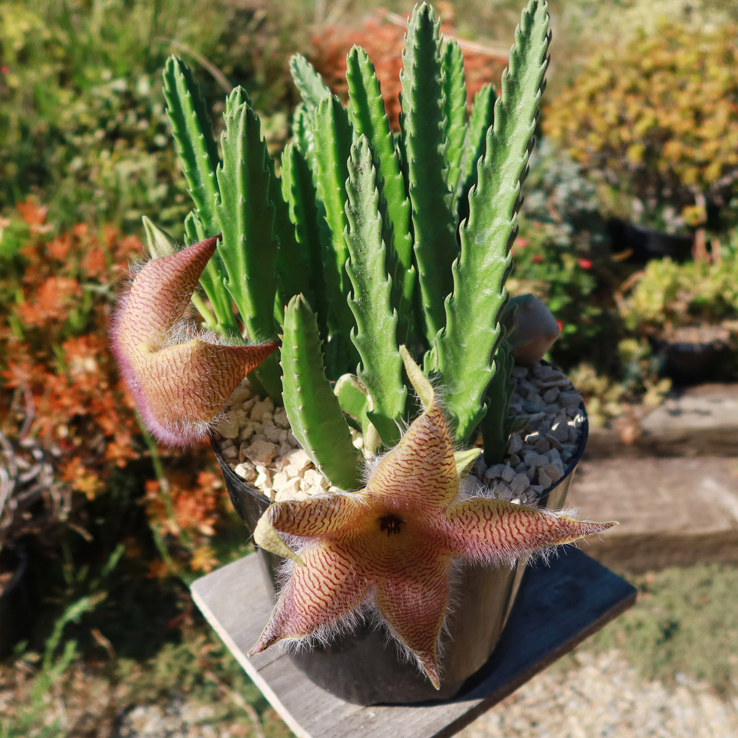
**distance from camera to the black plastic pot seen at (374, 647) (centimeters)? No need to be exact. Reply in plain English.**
From where the picture was taken, the black plastic pot seen at (374, 647) is about 47 cm away.

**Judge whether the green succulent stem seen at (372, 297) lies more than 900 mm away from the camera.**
no

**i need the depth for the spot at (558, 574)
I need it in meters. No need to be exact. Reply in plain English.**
The range from the camera to the spot at (558, 574) is 0.59 m.

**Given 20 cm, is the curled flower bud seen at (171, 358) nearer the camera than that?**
no

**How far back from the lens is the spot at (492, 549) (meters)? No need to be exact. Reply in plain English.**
The range from the camera to the spot at (492, 549) is 0.41 m.

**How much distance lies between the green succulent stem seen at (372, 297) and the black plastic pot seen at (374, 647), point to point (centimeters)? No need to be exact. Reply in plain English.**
Taking depth into account, the green succulent stem seen at (372, 297) and the black plastic pot seen at (374, 647) are 16 cm apart.

